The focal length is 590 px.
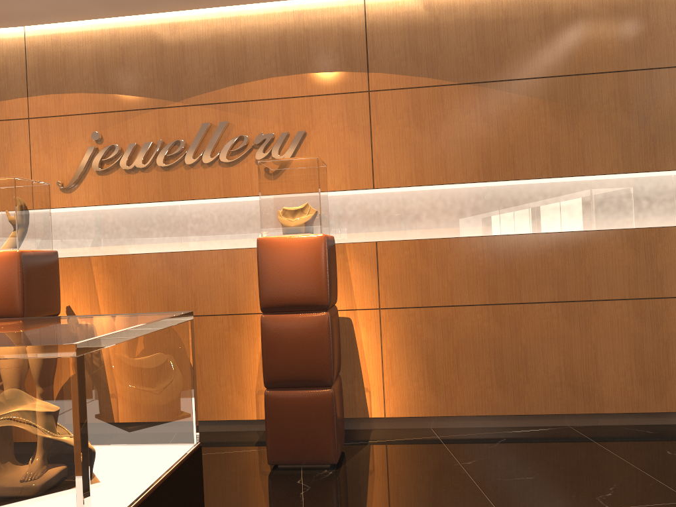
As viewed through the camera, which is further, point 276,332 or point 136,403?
point 276,332

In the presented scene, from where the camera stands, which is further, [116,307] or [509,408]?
[116,307]

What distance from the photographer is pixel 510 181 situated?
4385 millimetres

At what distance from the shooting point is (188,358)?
1610 millimetres

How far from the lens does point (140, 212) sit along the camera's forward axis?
4.70 meters

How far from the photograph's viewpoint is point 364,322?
4.50 meters

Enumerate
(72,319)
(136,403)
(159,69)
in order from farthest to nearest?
(159,69) → (72,319) → (136,403)

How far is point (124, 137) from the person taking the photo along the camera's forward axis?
4708 millimetres

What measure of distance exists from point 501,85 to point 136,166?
9.45 feet

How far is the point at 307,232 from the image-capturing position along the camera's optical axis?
3.77 m

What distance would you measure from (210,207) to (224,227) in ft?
0.64

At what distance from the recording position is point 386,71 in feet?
14.7

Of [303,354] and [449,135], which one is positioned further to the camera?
[449,135]

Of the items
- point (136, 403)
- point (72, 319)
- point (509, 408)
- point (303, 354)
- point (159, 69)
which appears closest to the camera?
point (136, 403)

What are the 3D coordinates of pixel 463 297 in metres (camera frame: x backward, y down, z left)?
(-4.42, 0.33, -0.94)

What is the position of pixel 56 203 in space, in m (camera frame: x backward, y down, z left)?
(-4.77, -0.40, 2.29)

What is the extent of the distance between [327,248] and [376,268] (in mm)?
843

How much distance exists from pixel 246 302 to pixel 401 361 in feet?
4.20

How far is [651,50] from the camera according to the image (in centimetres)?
427

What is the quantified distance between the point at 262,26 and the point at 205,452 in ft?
10.6

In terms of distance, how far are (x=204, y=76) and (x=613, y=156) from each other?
10.4 feet

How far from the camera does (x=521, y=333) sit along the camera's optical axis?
14.4 ft

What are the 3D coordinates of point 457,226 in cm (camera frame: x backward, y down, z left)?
(-443, -20, -90)
